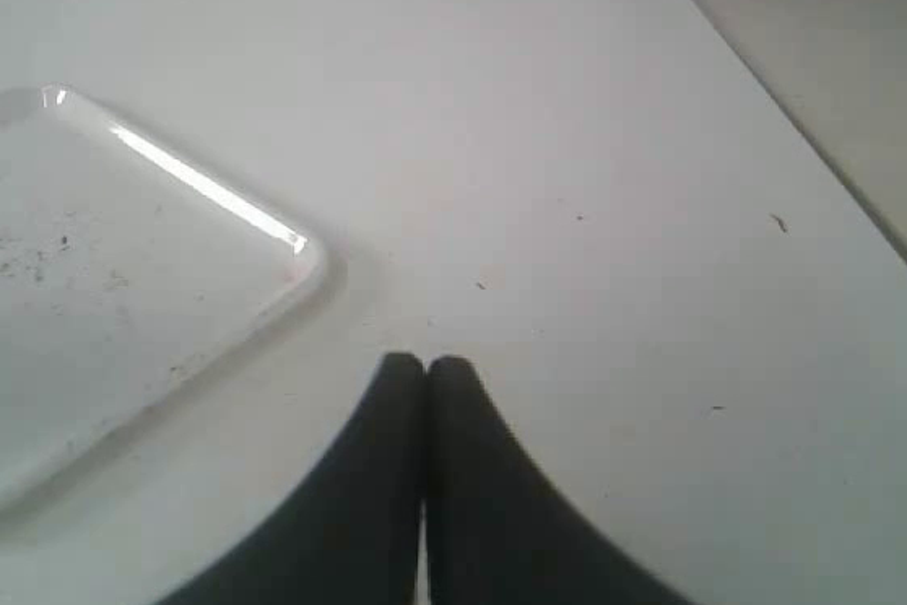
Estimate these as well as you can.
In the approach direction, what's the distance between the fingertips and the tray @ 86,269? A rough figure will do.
roughly 24 centimetres
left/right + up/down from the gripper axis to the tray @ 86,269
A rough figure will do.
15 centimetres left, then 8 centimetres down
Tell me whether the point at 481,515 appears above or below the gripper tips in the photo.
below
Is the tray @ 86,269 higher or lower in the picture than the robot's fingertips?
higher
